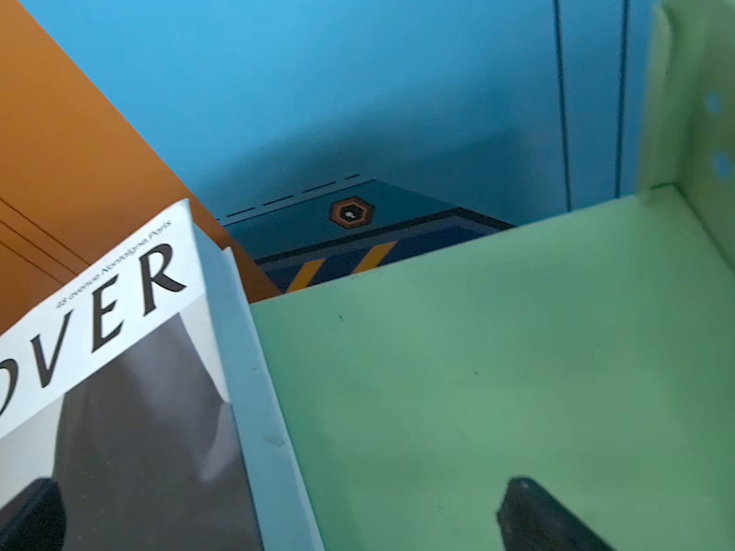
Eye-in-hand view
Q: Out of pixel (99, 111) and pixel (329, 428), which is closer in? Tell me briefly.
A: Pixel (329, 428) is nearer the lens.
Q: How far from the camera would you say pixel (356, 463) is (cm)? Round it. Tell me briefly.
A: The camera is 16 centimetres from pixel (356, 463).
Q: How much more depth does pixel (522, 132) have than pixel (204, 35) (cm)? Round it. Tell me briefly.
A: Estimated 10 centimetres.
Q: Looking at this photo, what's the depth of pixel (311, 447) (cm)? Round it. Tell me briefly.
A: I'd estimate 17 centimetres.
